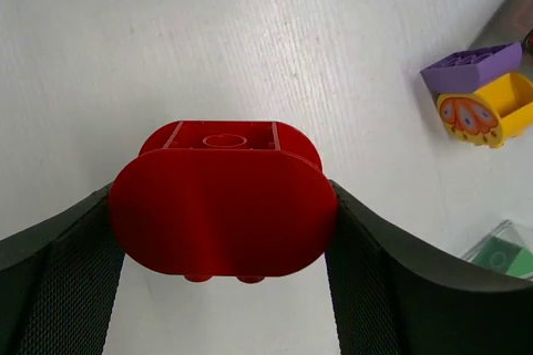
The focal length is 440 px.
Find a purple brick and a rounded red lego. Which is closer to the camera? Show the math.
Purple brick: at (461, 73), depth ≈ 27.6 cm
Rounded red lego: at (217, 198), depth ≈ 11.5 cm
Depths: 11.5 < 27.6
Closer to the camera: rounded red lego
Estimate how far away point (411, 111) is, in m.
0.321
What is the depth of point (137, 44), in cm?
29.0
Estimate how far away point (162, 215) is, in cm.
11.7
